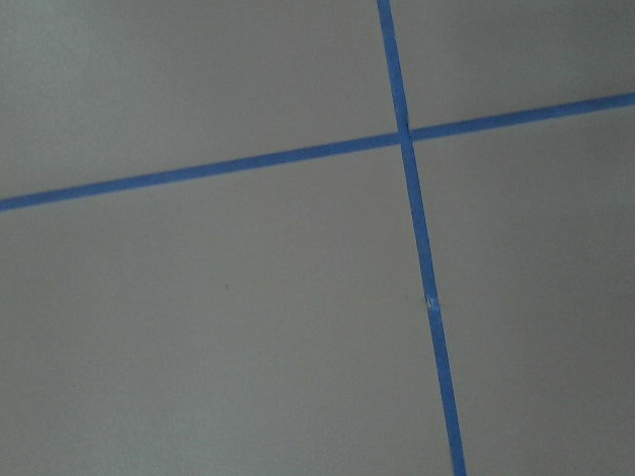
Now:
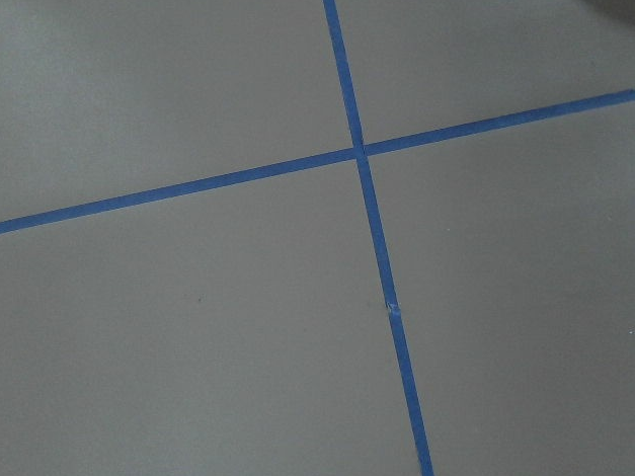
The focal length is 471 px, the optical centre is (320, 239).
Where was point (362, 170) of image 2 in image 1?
[406, 157]
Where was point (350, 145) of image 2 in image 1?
[395, 129]
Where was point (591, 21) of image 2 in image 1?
out of view
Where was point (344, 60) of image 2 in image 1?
[392, 35]
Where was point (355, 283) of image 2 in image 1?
[394, 276]
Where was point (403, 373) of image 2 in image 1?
[440, 370]
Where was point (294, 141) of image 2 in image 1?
[334, 122]
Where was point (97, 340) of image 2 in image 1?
[119, 326]
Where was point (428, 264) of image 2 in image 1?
[472, 259]
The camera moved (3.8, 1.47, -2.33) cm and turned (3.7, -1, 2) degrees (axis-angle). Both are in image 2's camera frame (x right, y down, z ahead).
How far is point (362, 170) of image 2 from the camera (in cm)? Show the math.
Same point in image 1: (406, 157)
Lens distortion: small
Corrected for the turn = (406, 157) rotated by (-3.7, 1, -2) degrees = (411, 185)
Parallax in x = 411 - 362 = 49 px
Pixels from centre = 411 - 320 = 91 px
Depth = (focal length * move right - pixels from centre * move ahead) / parallax = (471 * 3.8 - 91 * (-2.33)) / 49 = (1789.8 - (-212.03)) / 49 = 2001.83 / 49 = 40.9 cm
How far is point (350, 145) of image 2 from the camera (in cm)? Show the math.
Same point in image 1: (395, 129)
Lens distortion: small
Corrected for the turn = (395, 129) rotated by (-3.7, 1, -2) degrees = (399, 158)
Parallax in x = 399 - 350 = 49 px
Pixels from centre = 399 - 320 = 79 px
Depth = (focal length * move right - pixels from centre * move ahead) / parallax = (471 * 3.8 - 79 * (-2.33)) / 49 = (1789.8 - (-184.07)) / 49 = 1973.87 / 49 = 40.3 cm
